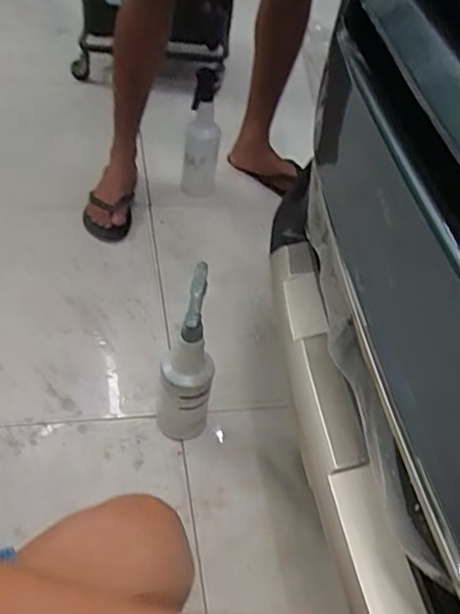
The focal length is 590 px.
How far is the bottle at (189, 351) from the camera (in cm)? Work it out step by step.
Endpoints: (199, 261), (183, 440)
Actual span: about 28.5 cm
Span in the image = sqrt((199 - 183)^2 + (440 - 261)^2) = 180 px
Depth = focal length * actual span / span in the image = 590 * 28.5 / 180 = 93.4 cm
